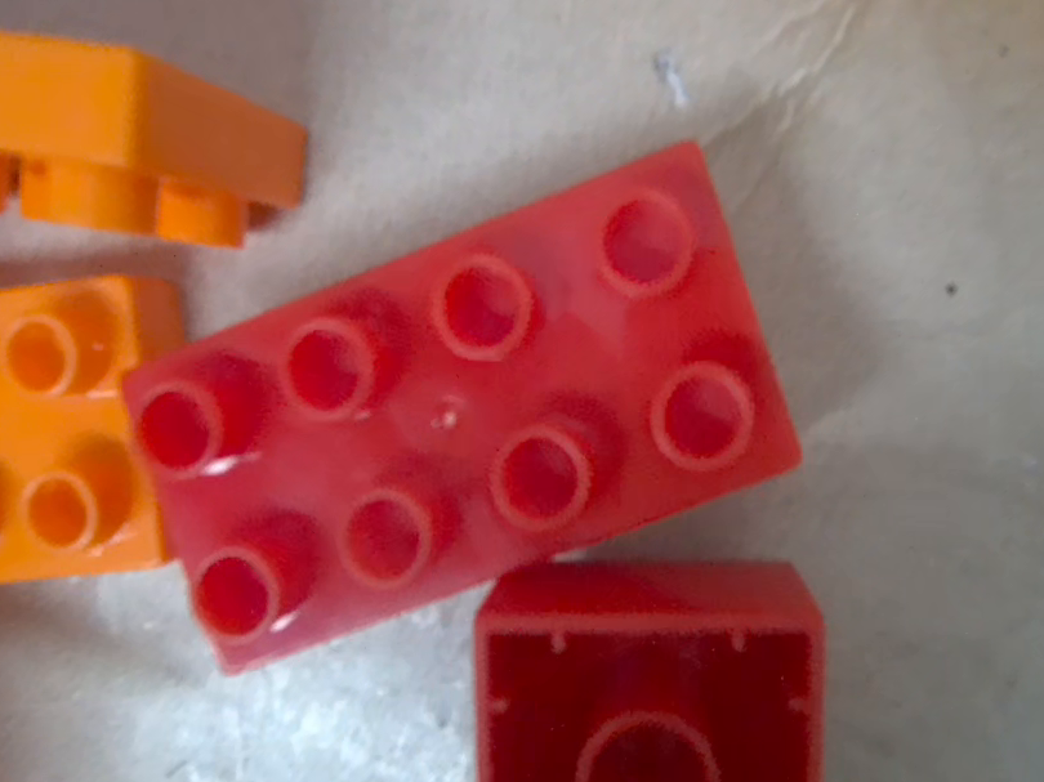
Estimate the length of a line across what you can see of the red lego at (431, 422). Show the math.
Actual size ≈ 6.4 cm
Edges: (165, 524), (749, 301)
Apparent size = √((749 − 165)² + (524 − 301)²) = 625 px
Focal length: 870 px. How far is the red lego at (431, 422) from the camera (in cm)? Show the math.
Depth = focal length × actual size / apparent size = 870 × 6.4 / 625 = 8.9 cm
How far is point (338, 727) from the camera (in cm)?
11.0
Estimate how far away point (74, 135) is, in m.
0.08
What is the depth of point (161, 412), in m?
0.09
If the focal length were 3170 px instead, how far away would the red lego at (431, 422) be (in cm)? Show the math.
Depth = focal length × actual size / apparent size = 3170 × 6.4 / 625 = 32.5 cm
